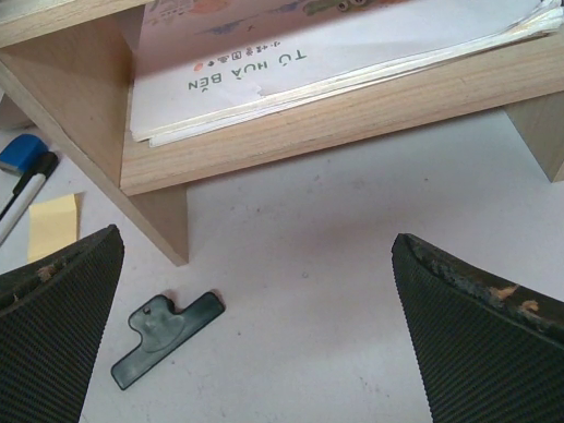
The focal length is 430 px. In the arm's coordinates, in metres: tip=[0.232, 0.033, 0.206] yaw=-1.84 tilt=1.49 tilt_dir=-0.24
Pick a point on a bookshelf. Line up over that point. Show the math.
Bookshelf: at (38, 26)
Where the gripper would land: (326, 370)
Gap right in the image ≈ -0.089 m
Gap up in the image ≈ 0.094 m
Image right, in the arm's axes = (cos(yaw), sin(yaw)) = (cos(-1.84), sin(-1.84)) = (-0.266, -0.964)
Image up, in the arm's axes = (-sin(yaw), cos(yaw)) = (0.964, -0.266)
Move = gap right × image right + gap up × image up = -0.089 × (-0.266, -0.964) + 0.094 × (0.964, -0.266) = (0.114, 0.061) m
Goal = tip + move = (0.232, 0.033) + (0.114, 0.061) = (0.346, 0.094) m
Length of the move = √(0.114² + 0.061²) = 0.129 m
Lined up already (within 0.02 m)? 0.129 ≥ 0.02, so no
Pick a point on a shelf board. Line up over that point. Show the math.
Shelf board: at (558, 62)
Where the gripper would land: (326, 370)
Gap right in the image ≈ 0.166 m
Gap up in the image ≈ 0.144 m
Image right, in the arm's axes = (cos(yaw), sin(yaw)) = (cos(-1.84), sin(-1.84)) = (-0.266, -0.964)
Image up, in the arm's axes = (-sin(yaw), cos(yaw)) = (0.964, -0.266)
Move = gap right × image right + gap up × image up = 0.166 × (-0.266, -0.964) + 0.144 × (0.964, -0.266) = (0.095, -0.198) m
Goal = tip + move = (0.232, 0.033) + (0.095, -0.198) = (0.327, -0.165) m
Length of the move = √(0.095² + (-0.198)²) = 0.220 m
Lined up already (within 0.02 m)? 0.220 ≥ 0.02, so no
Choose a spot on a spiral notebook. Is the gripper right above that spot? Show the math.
Spiral notebook: at (368, 11)
Where the gripper would land: (326, 370)
Gap right in the image ≈ 0.061 m
Gap up in the image ≈ 0.201 m
Image right, in the arm's axes = (cos(yaw), sin(yaw)) = (cos(-1.84), sin(-1.84)) = (-0.266, -0.964)
Image up, in the arm's axes = (-sin(yaw), cos(yaw)) = (0.964, -0.266)
Move = gap right × image right + gap up × image up = 0.061 × (-0.266, -0.964) + 0.201 × (0.964, -0.266) = (0.178, -0.112) m
Goal = tip + move = (0.232, 0.033) + (0.178, -0.112) = (0.410, -0.079) m
Length of the move = √(0.178² + (-0.112)²) = 0.210 m
Lined up (within 0.02 m)? 0.210 ≥ 0.02, so no
